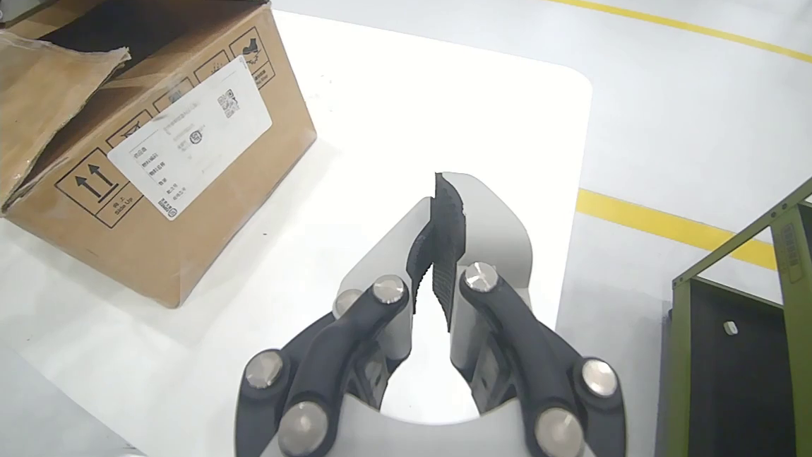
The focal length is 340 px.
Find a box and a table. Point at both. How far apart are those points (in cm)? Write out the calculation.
Box: pixel (176, 136), depth ≈ 25.2 cm
Table: pixel (424, 122), depth ≈ 44.1 cm
Offset in the image plane ≈ 18.7 cm
Depth offset = 44.1 − 25.2 = 18.9 cm
Total distance = √(offset in the image plane² + depth offset²) = √(18.7² + 18.9²) = 26.6 cm
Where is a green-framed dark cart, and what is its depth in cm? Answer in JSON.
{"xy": [747, 376], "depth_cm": 72.3}
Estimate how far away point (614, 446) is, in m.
0.06
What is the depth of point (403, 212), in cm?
36.3
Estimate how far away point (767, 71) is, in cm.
162.1
